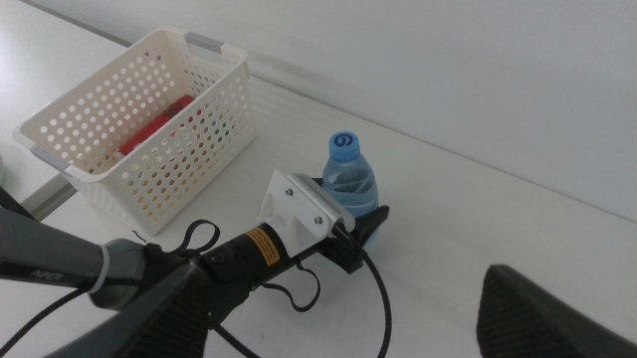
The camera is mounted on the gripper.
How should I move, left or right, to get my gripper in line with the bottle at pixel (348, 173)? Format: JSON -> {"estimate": "right"}
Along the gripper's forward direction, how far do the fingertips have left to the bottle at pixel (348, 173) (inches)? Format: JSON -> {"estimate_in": 12.9}
